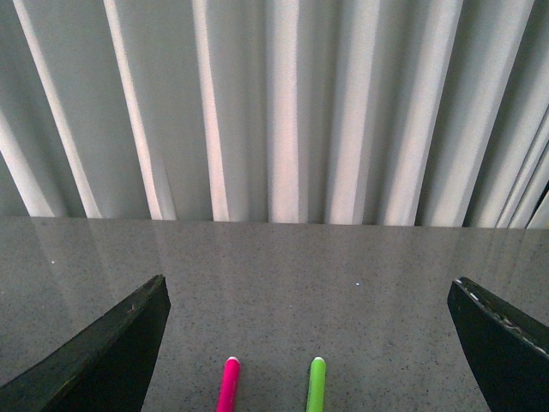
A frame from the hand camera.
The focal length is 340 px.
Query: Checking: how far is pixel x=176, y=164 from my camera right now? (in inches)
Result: 25.2 in.
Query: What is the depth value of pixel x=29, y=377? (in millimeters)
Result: 63 mm.
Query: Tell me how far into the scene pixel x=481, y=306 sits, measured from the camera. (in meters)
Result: 0.083 m.
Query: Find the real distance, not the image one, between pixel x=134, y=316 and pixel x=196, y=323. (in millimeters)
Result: 393 mm.
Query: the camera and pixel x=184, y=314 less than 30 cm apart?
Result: No.
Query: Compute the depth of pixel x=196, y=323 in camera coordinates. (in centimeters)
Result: 44.7 cm.
